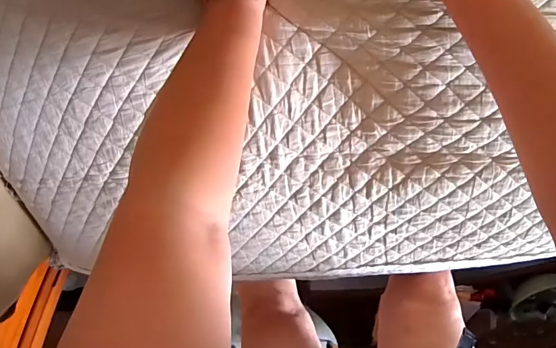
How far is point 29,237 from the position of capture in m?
0.605

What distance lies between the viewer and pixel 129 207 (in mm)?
234

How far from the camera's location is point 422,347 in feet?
1.834

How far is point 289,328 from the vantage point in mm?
690

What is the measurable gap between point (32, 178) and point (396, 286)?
600mm

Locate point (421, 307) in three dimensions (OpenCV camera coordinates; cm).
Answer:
(21.9, 20.9, 59.2)

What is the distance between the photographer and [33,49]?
383 mm

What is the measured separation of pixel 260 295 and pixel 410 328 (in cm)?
29.7

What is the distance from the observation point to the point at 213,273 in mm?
241

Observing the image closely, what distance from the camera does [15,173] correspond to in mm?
510

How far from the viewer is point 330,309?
4.390 ft

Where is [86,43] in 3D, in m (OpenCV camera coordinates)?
(-0.200, -0.132, 0.381)

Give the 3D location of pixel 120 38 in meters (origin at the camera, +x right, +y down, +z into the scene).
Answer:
(-0.161, -0.134, 0.382)

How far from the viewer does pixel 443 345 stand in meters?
0.555
